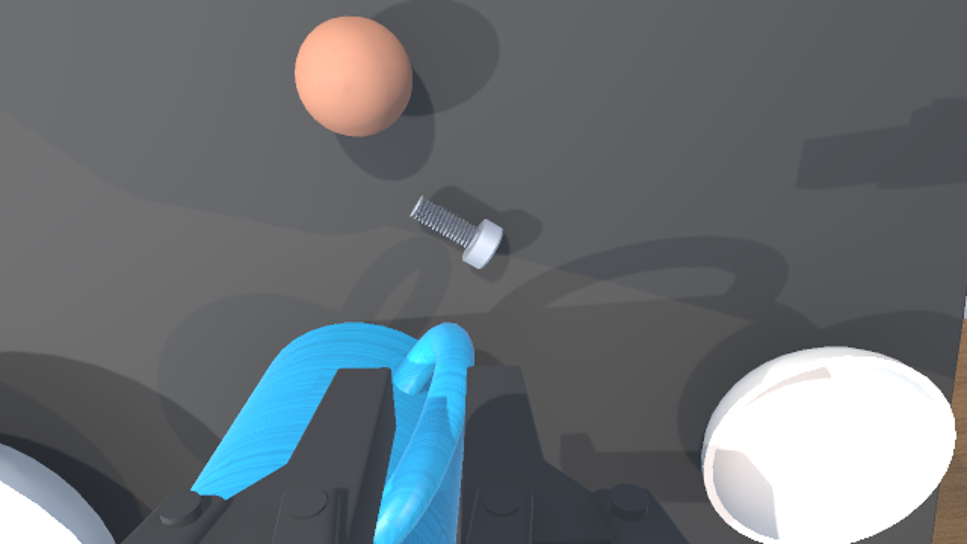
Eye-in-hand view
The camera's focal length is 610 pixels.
Question: How much more forward travel do the fingers need to be level with the mug at <302, 390>?
Answer: About 0.061 m, forward only.

Question: How much more forward travel do the fingers need to be level with the bowl at <825, 446>?
Answer: About 0.093 m, forward only.

Question: How much more forward travel do the fingers need to be level with the ball at <354, 76>?
Answer: About 0.070 m, forward only.

Question: How much more forward travel do the fingers need to be level with the bolt at <461, 231>?
Answer: About 0.091 m, forward only.

Question: How much more forward travel do the fingers need to be level with the point at <352, 360>?
Answer: About 0.077 m, forward only.

Question: How much more forward travel do the fingers need to be level with the point at <846, 253>?
Answer: About 0.097 m, forward only.

Question: Tell me the up/down offset of the bowl at <825, 446> relative to the end effector's line of sight in the wrist image.
Answer: Looks like 0.088 m down.

Question: Which way to the point at <352, 360> from the tool tip, left or right?
Answer: It's left for the point at <352, 360>.

